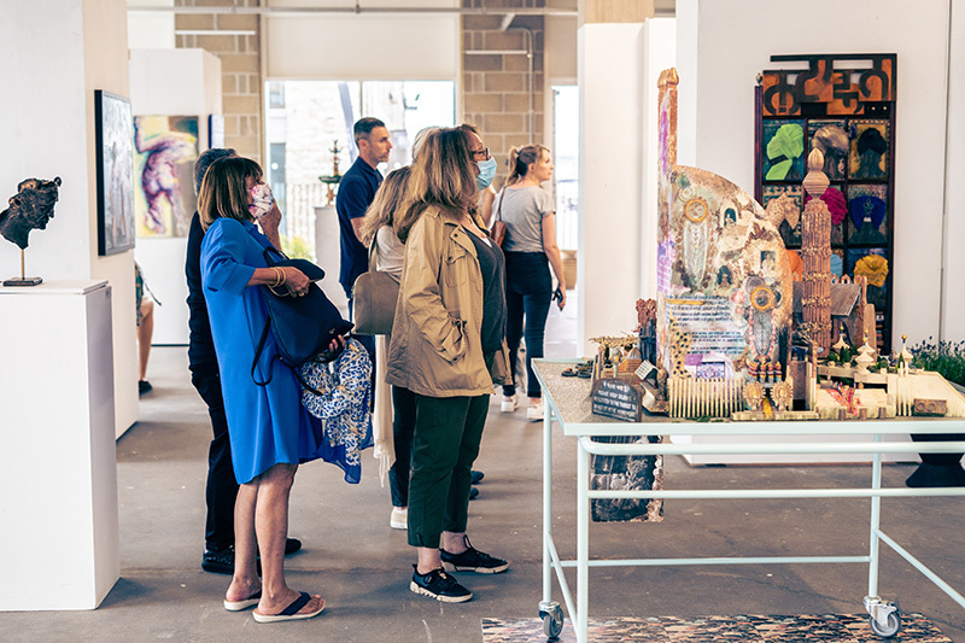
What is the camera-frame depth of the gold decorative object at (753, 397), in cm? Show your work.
Opposite edges: (753, 381), (753, 410)
Real span parallel to the image plane ~ 7.7 cm
Apparent span = 410 - 381 = 29 px
Focal length ~ 1020 px
Depth = focal length * real span / apparent span = 1020 * 7.7 / 29 = 270.8 cm
